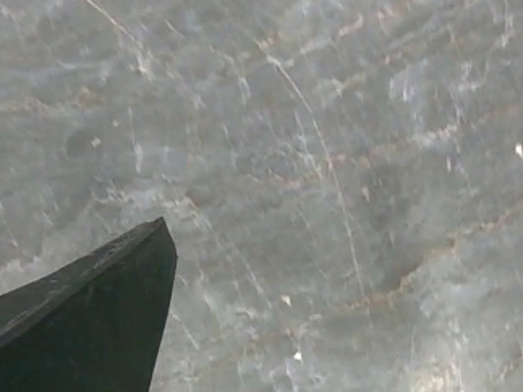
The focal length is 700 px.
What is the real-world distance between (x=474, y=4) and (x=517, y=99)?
1.93 inches

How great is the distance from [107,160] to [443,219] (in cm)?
15.0

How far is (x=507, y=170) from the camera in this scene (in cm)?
30.2

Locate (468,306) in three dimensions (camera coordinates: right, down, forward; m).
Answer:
(0.091, 0.049, 0.299)

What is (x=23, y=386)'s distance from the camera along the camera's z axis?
0.308 feet

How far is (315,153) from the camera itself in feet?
1.023

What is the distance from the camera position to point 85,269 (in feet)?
0.394

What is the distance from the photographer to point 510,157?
30.2 cm

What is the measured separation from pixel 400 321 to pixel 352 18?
0.138 metres

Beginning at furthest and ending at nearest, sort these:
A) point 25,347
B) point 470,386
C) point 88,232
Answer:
point 88,232 → point 470,386 → point 25,347

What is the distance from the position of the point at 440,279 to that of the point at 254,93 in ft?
0.384

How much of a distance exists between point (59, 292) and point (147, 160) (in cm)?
21.3

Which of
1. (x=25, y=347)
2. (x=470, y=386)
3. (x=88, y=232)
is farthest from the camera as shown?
(x=88, y=232)

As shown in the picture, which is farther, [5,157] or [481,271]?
[5,157]

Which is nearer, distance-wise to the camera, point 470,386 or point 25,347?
point 25,347

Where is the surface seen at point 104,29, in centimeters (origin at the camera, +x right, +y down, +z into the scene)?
(-6.9, -7.5, 32.7)

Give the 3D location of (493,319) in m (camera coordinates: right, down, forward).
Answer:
(0.101, 0.054, 0.297)

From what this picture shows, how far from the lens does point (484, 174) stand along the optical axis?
11.93 inches

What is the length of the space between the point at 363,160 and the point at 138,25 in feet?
0.390

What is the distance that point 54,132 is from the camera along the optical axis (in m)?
0.325

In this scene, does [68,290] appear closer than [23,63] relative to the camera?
Yes

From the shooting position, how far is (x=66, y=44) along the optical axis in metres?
0.328

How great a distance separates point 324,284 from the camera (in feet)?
1.005
